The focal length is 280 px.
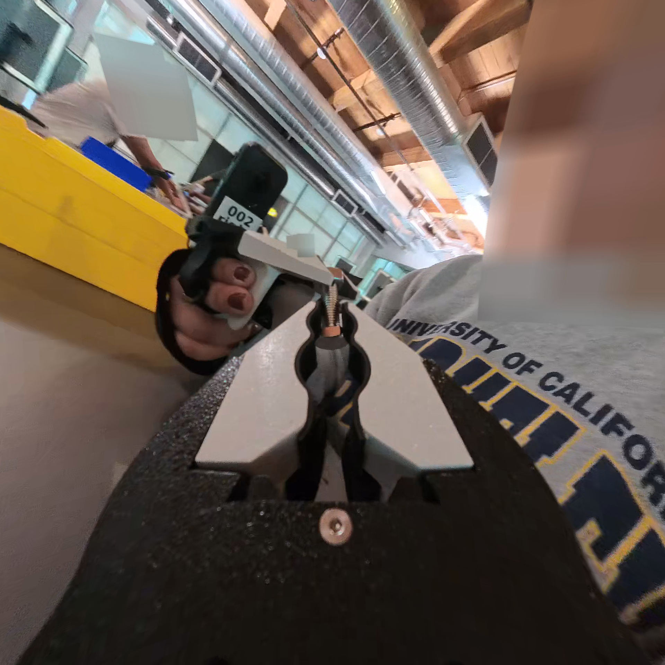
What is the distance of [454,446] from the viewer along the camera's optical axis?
0.221 feet

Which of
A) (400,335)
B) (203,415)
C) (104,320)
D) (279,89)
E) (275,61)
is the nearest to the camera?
(203,415)

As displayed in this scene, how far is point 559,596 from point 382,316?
14.59 inches

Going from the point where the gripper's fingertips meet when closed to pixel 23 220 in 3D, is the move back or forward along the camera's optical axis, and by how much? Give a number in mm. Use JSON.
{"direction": "forward", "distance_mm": 118}

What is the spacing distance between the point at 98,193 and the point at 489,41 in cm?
344.5

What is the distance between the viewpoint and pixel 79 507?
0.412 feet

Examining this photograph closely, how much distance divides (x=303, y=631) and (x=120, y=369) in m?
0.247

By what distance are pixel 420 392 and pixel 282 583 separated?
5.6 cm

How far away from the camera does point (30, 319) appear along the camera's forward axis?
21.2 centimetres

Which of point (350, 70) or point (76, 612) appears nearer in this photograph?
point (76, 612)

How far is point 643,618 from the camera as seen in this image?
157mm

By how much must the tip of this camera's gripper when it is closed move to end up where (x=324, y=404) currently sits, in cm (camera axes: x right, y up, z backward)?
(-1.2, -11.4, -23.0)

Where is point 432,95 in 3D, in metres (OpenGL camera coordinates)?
(0.865, 2.052, -2.415)

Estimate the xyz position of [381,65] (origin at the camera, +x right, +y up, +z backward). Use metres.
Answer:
(0.420, 2.287, -2.391)

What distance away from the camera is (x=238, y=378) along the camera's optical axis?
0.087m

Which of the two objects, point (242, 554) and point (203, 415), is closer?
point (242, 554)

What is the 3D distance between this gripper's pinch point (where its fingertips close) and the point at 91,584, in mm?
127

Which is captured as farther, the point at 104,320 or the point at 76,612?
the point at 104,320

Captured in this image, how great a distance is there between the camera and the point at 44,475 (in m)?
0.129

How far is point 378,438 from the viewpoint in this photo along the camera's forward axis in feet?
0.226

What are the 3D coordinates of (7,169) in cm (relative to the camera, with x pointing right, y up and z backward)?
(-29.2, 14.6, -25.1)

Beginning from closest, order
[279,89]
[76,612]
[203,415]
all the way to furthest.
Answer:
[76,612]
[203,415]
[279,89]

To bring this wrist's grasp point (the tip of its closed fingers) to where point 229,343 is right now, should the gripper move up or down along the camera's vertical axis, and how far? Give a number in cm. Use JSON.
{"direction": "down", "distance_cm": 2.4}

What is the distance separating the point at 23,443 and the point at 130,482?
13.2 cm

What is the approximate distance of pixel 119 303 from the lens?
1.037 feet

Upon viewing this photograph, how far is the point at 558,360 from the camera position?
24.9cm

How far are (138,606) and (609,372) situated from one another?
30.9 centimetres
